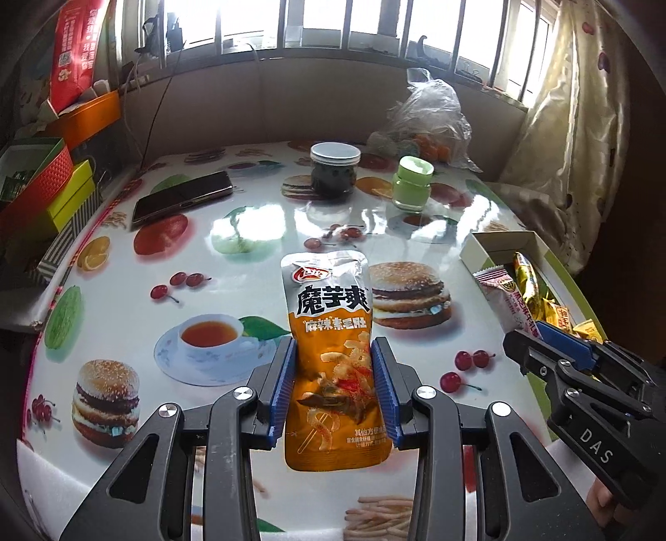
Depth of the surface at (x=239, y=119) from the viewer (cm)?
About 46.6 cm
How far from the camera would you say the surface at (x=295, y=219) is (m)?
About 0.306 m
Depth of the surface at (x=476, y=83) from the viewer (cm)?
About 44.4 cm
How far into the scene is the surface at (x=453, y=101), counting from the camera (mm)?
About 357 mm
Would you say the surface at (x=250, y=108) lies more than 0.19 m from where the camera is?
Yes
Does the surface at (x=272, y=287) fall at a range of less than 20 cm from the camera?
No
